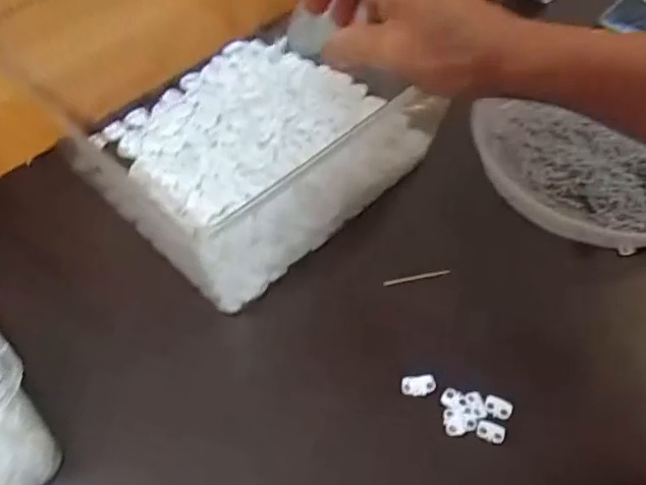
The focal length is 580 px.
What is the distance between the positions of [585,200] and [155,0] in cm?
53.2

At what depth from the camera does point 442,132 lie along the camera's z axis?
51.9 centimetres

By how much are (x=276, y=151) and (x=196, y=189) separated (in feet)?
0.256

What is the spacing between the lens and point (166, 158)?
0.543 m

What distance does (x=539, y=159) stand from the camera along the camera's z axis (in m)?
0.553

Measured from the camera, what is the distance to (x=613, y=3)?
2.289ft

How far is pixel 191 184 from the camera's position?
506 millimetres

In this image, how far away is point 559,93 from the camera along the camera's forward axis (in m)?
0.304

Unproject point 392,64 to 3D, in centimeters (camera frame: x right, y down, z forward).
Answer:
(3.7, -9.5, 30.8)

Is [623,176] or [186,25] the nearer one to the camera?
[623,176]

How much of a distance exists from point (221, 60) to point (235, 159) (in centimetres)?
18.1

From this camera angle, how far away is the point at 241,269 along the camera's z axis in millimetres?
451

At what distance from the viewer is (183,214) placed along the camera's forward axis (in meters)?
0.492

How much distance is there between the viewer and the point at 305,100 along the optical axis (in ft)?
1.792

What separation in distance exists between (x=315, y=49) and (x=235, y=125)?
0.141 m

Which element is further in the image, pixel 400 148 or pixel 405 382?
pixel 400 148

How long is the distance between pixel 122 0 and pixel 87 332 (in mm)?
435

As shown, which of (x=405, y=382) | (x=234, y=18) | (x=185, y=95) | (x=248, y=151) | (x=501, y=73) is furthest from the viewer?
(x=234, y=18)

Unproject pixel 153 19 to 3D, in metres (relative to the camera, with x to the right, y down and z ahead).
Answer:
(-0.212, -0.278, 0.718)

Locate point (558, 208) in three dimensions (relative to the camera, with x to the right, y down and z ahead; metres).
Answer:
(0.212, -0.031, 0.516)

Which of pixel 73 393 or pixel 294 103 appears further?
pixel 294 103

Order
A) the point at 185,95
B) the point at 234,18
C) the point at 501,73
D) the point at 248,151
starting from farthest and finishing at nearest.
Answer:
the point at 234,18
the point at 185,95
the point at 248,151
the point at 501,73

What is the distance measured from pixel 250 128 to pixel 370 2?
0.756 feet
